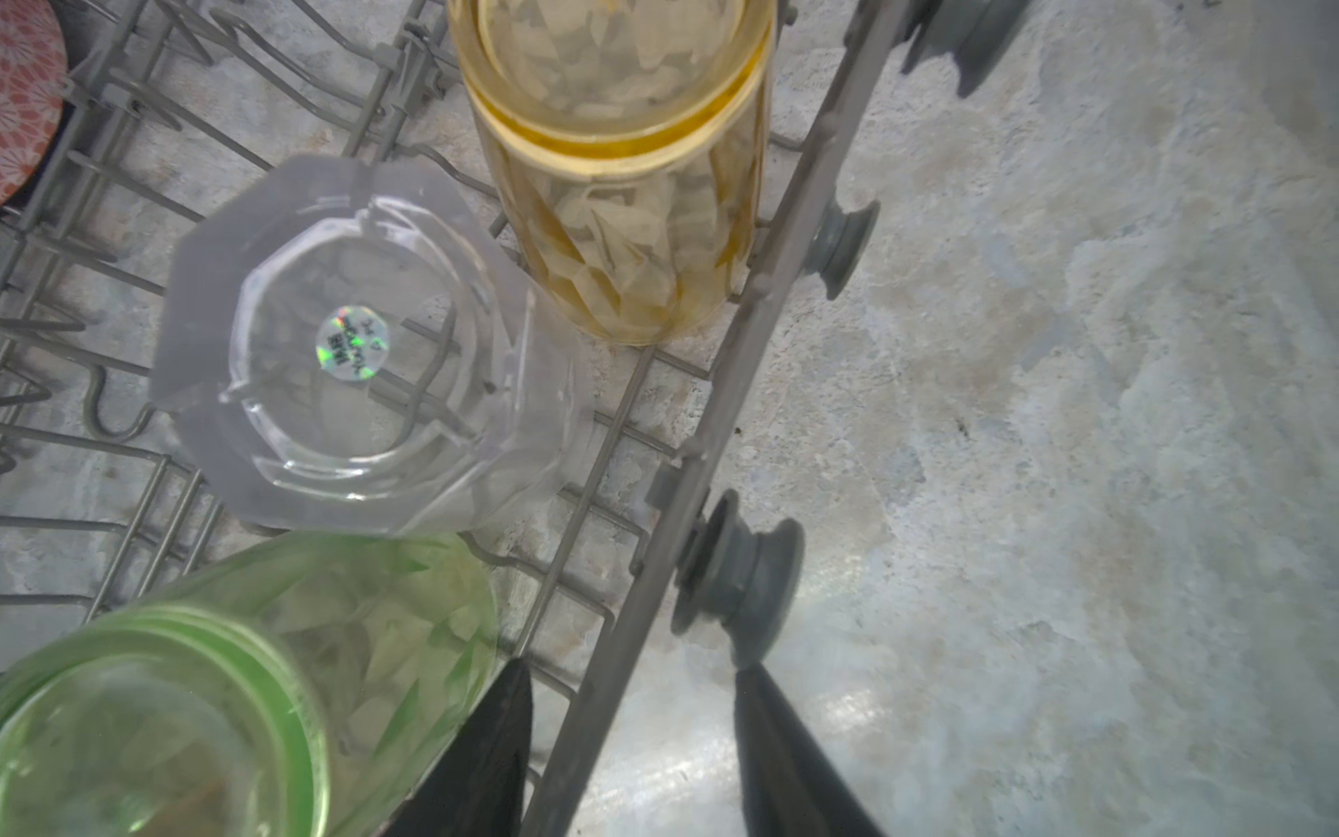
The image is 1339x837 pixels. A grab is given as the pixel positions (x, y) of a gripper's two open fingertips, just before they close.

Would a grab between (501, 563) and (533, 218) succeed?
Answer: Yes

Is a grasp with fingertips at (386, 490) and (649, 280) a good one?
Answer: No

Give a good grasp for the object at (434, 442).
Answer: [[351, 569], [487, 189]]

